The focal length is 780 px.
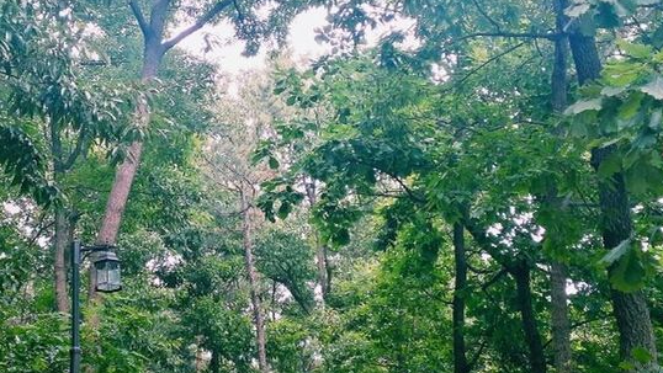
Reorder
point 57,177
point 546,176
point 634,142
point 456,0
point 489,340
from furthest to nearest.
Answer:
point 57,177 → point 489,340 → point 456,0 → point 546,176 → point 634,142

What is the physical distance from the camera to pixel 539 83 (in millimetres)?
10296

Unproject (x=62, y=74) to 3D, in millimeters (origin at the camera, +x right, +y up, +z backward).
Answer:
(-2712, 1135, -7725)

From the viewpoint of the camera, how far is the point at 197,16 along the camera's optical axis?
54.1ft

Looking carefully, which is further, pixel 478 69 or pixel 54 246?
pixel 54 246

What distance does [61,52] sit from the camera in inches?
306

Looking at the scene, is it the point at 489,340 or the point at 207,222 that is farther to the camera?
the point at 207,222

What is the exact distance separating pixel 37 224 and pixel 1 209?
35.4 ft

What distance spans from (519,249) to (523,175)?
11.9ft

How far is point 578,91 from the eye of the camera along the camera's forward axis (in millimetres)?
4743

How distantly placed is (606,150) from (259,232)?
18.7 m

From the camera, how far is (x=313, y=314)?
21753 mm

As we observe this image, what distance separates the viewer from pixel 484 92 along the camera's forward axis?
36.0 feet

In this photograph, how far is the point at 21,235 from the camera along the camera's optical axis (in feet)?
62.6

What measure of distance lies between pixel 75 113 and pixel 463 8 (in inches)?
171

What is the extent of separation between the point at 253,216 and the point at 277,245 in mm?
1486

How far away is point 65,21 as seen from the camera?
9.73 metres

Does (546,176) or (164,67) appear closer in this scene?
(546,176)

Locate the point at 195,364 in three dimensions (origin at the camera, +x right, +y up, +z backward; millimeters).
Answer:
(-4529, -5951, -25317)

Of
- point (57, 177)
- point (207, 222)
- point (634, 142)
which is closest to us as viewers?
point (634, 142)

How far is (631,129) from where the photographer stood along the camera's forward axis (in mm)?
4147

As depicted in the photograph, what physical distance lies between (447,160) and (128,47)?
11369 mm

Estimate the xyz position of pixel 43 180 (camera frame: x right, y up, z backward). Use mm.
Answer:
(-3201, 79, -8423)
